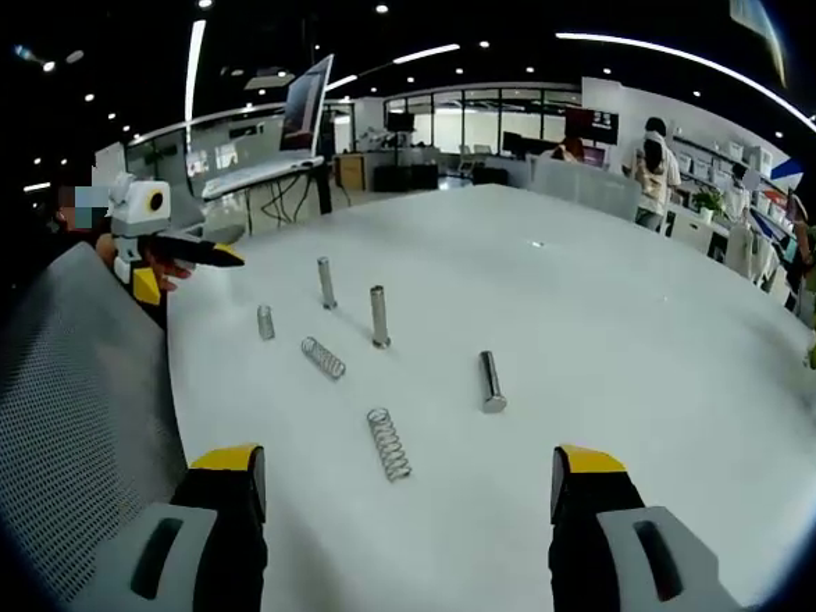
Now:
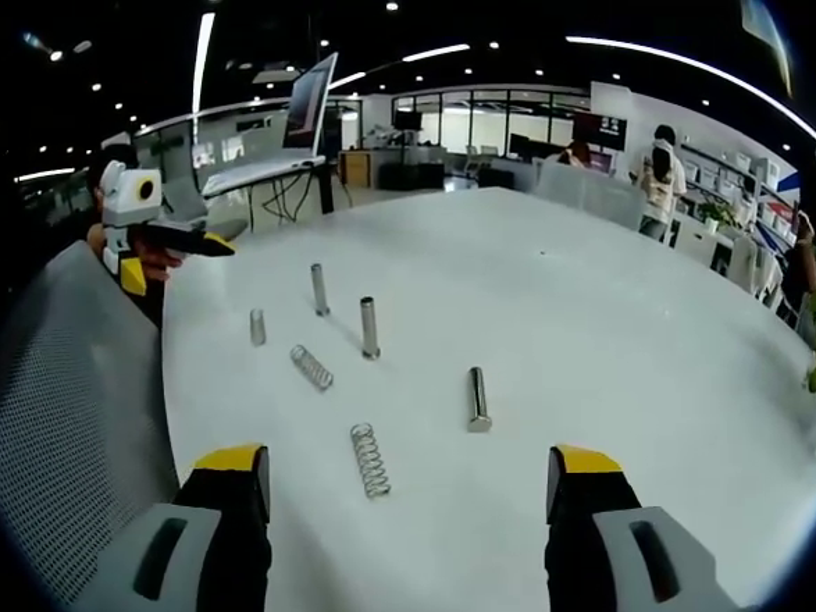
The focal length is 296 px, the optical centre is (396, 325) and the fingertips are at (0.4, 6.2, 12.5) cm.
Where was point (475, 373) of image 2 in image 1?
[485, 357]
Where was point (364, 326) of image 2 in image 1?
[375, 315]
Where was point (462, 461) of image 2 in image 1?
[476, 444]
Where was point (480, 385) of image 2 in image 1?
[492, 368]
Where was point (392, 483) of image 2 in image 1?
[411, 466]
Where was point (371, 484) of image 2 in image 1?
[392, 467]
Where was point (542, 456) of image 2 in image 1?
[547, 455]
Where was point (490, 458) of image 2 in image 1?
[502, 441]
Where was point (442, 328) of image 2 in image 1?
[449, 317]
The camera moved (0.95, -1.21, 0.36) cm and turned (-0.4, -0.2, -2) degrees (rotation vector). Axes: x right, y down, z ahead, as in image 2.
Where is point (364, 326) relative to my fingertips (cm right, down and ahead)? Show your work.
Match in image 1: (375, 315)
Lens distortion: small
With the camera's turn undone = (375, 315) rotated by (0.4, 0.2, 2) degrees = (376, 312)
Parallax in y = 312 - 326 = -14 px
Pixels from centre = 312 - 325 = -13 px
Depth = (focal length * move down - pixels from centre * move ahead) / parallax = (296 * (-1.21) - (-13) * 0.36) / (-14) = (-358.16 - (-4.68)) / (-14) = -353.48 / (-14) = 25.2 cm
Right of the camera = (x - centre x) * depth / focal length = (364 - 396) * 25.2 / 296 = -2.7 cm
Down from the camera = (y - centre y) * depth / focal length = (326 - 325) * 25.2 / 296 = 0.1 cm
From the fingertips = (right, down, depth) - fingertips = (-2.7, 0.1, 25.2) - (0.4, 6.2, 12.5) = (-3.1, -6.1, 12.7) cm
Between the fingers? no
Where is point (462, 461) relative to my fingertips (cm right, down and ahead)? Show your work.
Match in image 1: (476, 444)
Lens distortion: too large to triangulate
Depth ~ 17.7 cm
Right of the camera ~ 4.3 cm
Down from the camera ~ 9.0 cm
From the fingertips = (right, down, depth) - fingertips = (4.3, 9.0, 17.7) - (0.4, 6.2, 12.5) = (3.9, 2.8, 5.2) cm
Between the fingers? no
